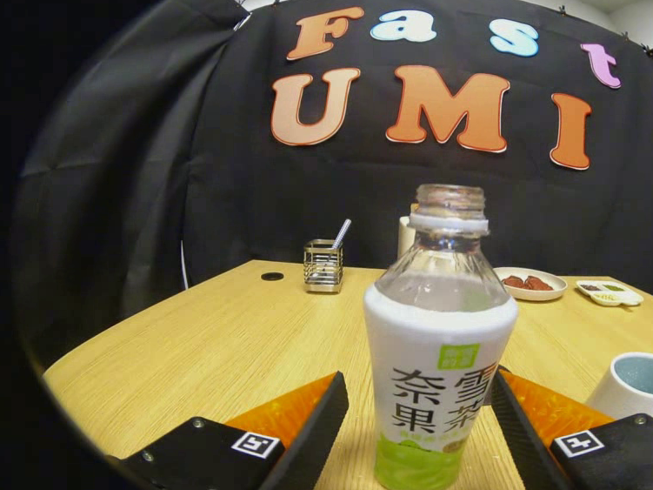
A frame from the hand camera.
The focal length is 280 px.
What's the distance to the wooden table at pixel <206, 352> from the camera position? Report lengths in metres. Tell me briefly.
That's 0.337 metres.
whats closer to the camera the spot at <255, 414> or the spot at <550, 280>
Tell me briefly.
Pretty sure it's the spot at <255, 414>.
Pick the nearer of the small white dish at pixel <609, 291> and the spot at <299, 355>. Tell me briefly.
The spot at <299, 355> is the nearer one.
